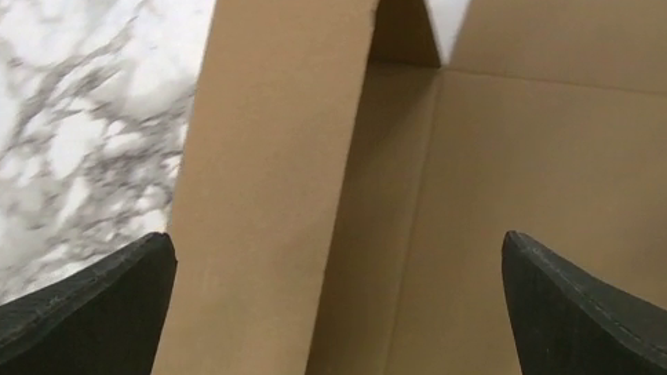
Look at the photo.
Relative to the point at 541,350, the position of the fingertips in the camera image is higher.
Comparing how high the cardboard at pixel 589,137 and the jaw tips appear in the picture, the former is higher.
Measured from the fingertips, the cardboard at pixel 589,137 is 24.5 cm away.
